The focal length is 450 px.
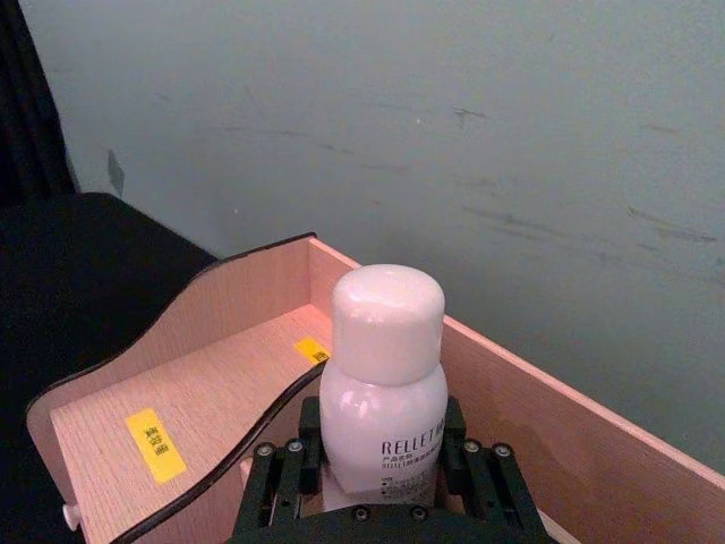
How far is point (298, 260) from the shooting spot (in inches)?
12.24

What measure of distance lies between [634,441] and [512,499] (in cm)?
8.0

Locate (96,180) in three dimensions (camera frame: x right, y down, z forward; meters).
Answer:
(-0.469, -0.163, 0.788)

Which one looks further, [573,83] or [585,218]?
[585,218]

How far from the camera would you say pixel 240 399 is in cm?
25.0

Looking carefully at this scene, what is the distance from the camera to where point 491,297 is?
31.1 centimetres

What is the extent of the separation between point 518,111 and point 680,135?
0.080 meters

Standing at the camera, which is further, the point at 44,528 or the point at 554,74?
the point at 44,528

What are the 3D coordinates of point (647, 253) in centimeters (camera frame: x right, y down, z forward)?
(15.2, -1.0, 23.4)

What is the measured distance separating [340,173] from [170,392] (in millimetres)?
210

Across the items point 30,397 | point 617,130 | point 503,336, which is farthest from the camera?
point 30,397

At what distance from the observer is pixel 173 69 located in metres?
0.486

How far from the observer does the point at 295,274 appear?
31.4 cm

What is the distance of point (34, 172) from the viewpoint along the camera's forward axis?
32.02 inches

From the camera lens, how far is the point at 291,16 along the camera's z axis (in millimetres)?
343

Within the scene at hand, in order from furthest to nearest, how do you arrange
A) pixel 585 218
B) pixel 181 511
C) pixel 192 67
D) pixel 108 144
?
1. pixel 108 144
2. pixel 192 67
3. pixel 585 218
4. pixel 181 511

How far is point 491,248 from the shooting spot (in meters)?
0.297

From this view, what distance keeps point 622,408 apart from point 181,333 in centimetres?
27.6

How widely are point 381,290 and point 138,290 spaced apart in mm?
455

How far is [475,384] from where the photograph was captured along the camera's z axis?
0.225 m

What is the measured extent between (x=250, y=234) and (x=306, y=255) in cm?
20.5

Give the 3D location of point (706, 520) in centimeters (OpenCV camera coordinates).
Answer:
(12.2, 8.8, 15.6)

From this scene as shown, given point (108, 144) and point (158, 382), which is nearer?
point (158, 382)
